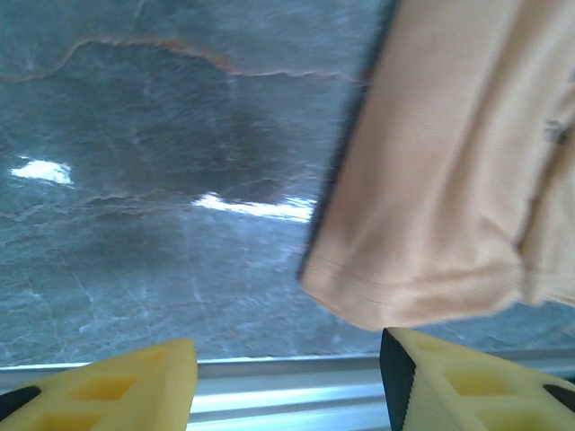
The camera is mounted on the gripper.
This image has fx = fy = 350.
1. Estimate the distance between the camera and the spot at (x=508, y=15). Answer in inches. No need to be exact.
4
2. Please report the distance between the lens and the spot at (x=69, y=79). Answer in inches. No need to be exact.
3
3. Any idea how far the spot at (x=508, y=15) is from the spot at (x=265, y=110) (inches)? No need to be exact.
3
